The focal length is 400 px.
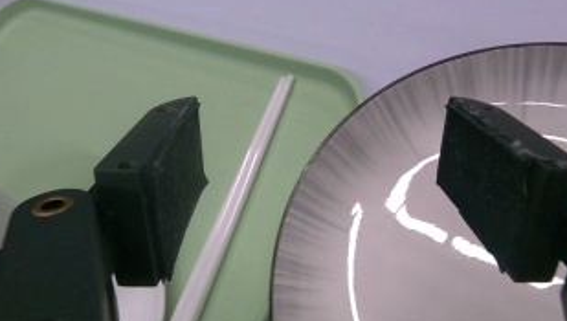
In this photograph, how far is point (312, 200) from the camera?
165 mm

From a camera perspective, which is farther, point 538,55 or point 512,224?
point 538,55

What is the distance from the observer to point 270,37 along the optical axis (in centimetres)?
24.8

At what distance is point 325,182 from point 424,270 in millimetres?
53

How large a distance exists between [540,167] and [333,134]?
9.9 cm

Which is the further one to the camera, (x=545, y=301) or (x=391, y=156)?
(x=391, y=156)

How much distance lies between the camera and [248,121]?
221 mm

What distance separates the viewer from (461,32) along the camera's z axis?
19.7 cm

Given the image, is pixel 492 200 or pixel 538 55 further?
pixel 538 55

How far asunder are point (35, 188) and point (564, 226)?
284 millimetres

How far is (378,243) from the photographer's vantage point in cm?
17.0

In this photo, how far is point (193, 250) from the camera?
7.79 inches

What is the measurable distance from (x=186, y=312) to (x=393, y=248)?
95mm

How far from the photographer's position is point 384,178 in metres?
0.176

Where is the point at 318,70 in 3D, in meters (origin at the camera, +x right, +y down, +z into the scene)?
(0.019, -0.048, 0.211)

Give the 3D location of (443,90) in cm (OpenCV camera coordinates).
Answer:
(6.8, -3.0, 16.6)

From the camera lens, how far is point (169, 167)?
0.269ft

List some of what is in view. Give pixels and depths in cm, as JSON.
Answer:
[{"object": "chopsticks", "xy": [233, 222], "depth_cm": 19.5}]
